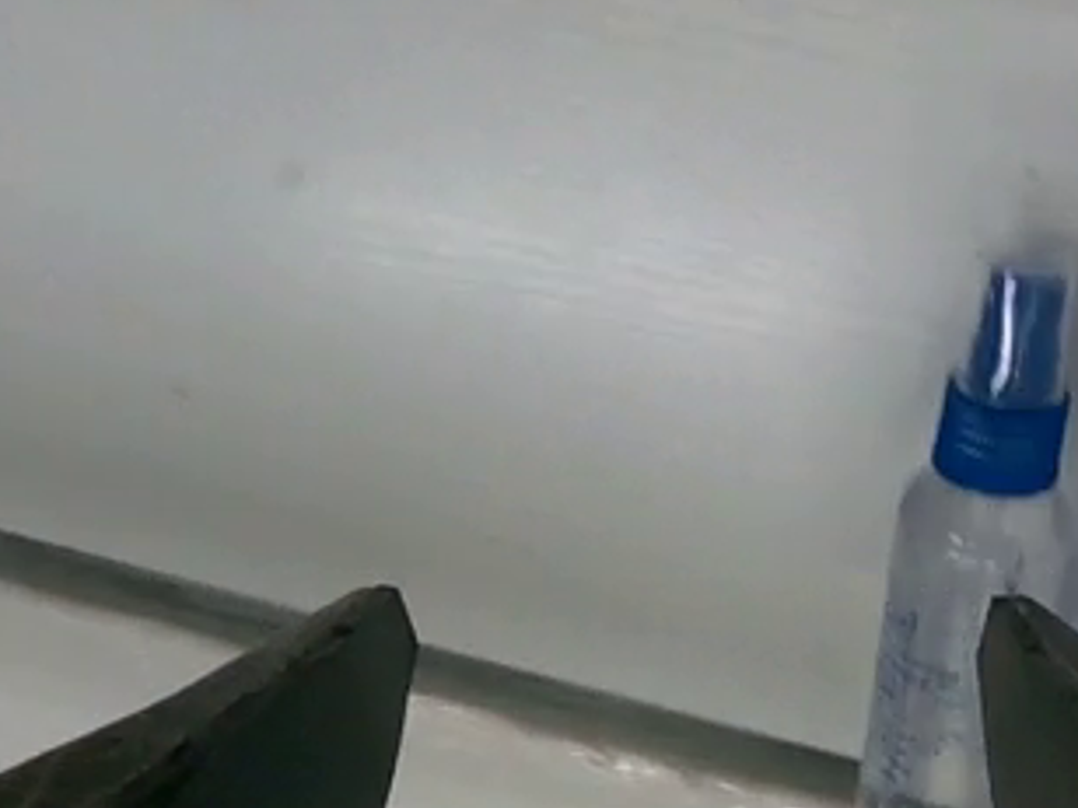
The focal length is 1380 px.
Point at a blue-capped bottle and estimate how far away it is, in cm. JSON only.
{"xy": [978, 515], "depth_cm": 26.8}
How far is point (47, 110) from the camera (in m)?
0.285
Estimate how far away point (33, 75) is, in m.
0.281
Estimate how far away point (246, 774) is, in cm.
10.3
